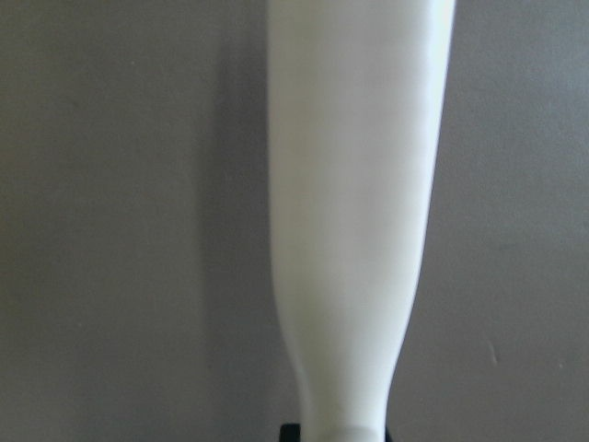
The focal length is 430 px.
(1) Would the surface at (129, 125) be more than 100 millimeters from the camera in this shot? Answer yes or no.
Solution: yes
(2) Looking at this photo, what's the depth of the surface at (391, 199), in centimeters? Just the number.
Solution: 14.0
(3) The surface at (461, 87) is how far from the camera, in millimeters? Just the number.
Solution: 221
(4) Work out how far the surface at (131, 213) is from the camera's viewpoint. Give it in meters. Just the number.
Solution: 0.220
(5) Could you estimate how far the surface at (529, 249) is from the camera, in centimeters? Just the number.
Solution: 24.6
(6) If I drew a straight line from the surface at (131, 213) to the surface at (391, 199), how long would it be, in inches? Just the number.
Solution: 5.6
